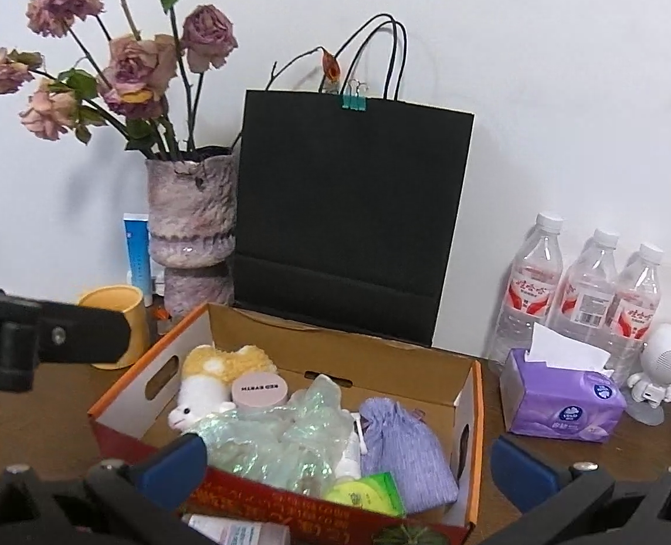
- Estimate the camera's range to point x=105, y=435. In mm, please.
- 318 millimeters
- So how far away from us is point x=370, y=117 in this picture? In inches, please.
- 17 inches
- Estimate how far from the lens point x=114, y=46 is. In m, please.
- 0.37 meters
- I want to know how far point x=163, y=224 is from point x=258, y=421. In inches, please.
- 12 inches
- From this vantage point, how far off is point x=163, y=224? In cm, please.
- 54 centimeters
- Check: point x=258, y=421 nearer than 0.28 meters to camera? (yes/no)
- no
